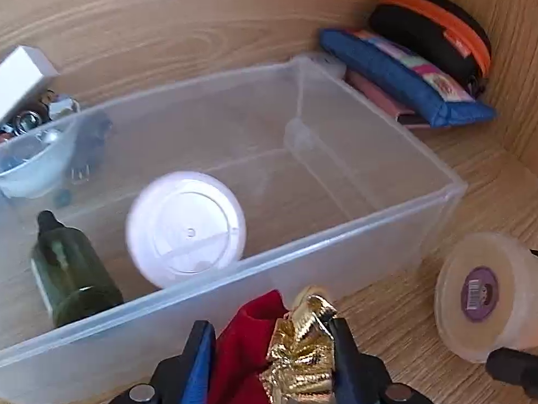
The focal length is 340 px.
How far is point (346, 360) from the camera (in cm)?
9.2
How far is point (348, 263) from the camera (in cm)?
15.3
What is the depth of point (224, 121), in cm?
24.2
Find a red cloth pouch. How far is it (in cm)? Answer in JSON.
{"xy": [239, 372], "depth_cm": 10.2}
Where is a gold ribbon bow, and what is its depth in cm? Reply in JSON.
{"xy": [304, 356], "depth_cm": 10.3}
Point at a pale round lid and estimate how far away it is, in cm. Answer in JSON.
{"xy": [186, 230], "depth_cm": 15.0}
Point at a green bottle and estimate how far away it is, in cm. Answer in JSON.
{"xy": [73, 273], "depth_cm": 15.0}
